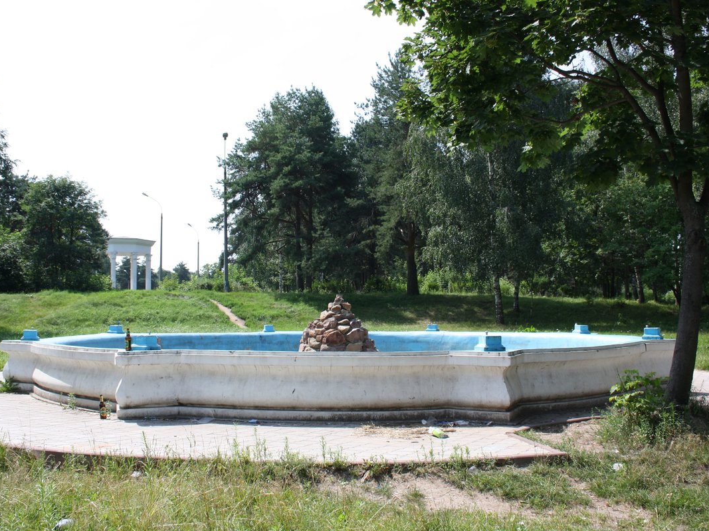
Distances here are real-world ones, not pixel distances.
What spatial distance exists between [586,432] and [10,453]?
221 inches

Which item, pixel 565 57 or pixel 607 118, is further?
pixel 607 118

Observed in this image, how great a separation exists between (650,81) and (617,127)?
1432 millimetres

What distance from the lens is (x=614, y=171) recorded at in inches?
266

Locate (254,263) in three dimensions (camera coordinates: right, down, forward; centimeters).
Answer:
(-734, -13, 4268)

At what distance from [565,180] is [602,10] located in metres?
1.92

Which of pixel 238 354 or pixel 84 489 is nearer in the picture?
pixel 84 489

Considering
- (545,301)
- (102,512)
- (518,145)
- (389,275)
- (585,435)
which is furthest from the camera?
(389,275)

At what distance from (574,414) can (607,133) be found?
3.38 metres

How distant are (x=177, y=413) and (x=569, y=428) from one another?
451 centimetres

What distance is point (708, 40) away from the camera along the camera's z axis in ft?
21.0

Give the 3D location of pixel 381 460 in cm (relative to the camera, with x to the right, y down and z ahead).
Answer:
(23, 164, 491)

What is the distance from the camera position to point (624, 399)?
6.06 metres

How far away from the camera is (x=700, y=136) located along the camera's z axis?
20.1 feet

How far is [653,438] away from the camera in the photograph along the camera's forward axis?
220 inches

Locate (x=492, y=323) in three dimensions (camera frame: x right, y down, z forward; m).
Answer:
(7.12, 3.01, 30.46)

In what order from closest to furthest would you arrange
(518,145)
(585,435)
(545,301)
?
(585,435) → (518,145) → (545,301)

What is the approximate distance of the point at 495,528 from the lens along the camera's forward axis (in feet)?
12.1

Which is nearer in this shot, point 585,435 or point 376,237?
point 585,435

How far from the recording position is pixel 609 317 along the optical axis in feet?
99.7

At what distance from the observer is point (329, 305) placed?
29.5 feet

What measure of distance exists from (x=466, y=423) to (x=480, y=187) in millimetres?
22459

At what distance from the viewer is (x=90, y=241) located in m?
46.9
